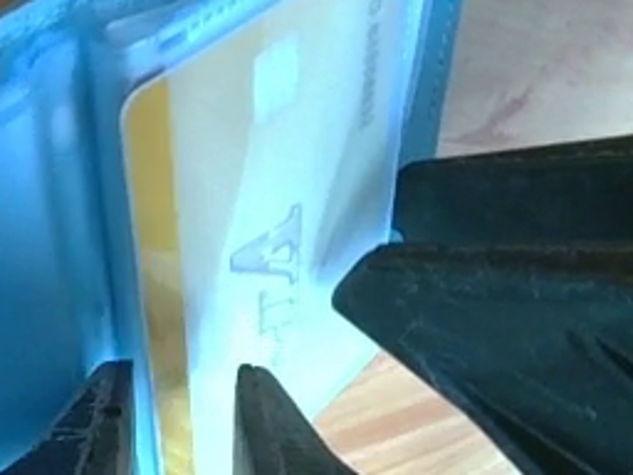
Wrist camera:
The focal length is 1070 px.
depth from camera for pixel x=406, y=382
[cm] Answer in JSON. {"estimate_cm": 25.3}
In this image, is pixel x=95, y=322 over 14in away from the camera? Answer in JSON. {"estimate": false}
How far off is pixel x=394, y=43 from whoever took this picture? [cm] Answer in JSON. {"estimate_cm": 16.6}
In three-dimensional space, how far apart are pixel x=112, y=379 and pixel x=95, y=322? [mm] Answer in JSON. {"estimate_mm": 16}
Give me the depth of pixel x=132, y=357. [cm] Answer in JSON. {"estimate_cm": 15.1}
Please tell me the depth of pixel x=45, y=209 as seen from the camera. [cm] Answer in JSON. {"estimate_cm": 12.9}
